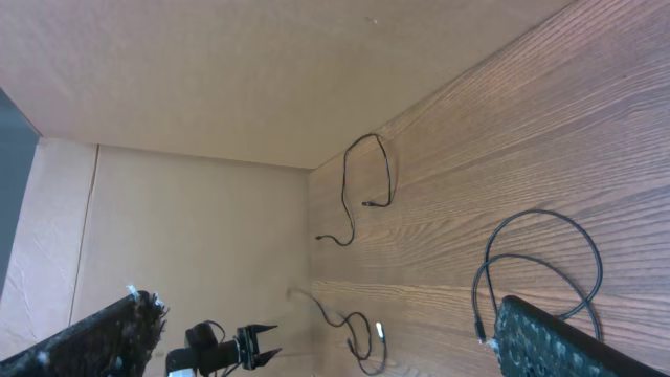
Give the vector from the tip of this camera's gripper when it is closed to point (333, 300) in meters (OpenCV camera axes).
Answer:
(0.003, 0.299, 0.912)

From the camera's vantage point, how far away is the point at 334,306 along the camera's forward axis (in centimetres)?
99.8

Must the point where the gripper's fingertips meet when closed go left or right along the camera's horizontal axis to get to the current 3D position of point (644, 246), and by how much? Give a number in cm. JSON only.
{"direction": "right", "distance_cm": 34.0}

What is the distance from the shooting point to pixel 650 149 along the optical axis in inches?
14.49

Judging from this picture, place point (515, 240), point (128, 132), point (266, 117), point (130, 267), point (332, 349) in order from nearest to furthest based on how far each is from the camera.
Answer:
point (515, 240) < point (266, 117) < point (128, 132) < point (130, 267) < point (332, 349)

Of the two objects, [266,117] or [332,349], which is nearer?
[266,117]

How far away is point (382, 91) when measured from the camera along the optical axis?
664 millimetres

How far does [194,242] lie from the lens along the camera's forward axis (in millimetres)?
1001

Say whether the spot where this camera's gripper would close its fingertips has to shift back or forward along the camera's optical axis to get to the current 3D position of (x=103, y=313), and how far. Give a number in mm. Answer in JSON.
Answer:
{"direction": "back", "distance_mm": 19}

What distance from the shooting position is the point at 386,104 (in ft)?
2.360

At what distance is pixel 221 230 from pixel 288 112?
1.592 ft

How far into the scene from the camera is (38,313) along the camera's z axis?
0.815 metres

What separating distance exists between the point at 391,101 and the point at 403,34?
211mm

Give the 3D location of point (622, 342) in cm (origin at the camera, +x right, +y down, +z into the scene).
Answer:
(32.7, 17.6, 38.1)

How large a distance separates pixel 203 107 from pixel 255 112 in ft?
0.355

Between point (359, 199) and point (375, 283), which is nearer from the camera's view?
point (375, 283)

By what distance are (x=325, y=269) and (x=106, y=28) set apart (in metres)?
0.814

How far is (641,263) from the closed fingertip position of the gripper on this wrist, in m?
0.439

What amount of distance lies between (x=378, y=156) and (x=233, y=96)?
0.365 meters

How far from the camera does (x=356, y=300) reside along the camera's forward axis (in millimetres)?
892

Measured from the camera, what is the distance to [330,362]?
99.8cm

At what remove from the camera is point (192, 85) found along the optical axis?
2.064ft

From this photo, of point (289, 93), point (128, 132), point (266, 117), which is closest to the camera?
point (289, 93)

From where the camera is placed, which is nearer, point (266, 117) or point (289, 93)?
point (289, 93)

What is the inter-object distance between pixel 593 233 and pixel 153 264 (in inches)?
38.85

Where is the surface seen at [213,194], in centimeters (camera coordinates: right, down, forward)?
(-36.7, 2.2, 104.7)

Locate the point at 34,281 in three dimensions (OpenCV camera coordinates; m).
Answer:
(-0.726, 0.229, 0.821)
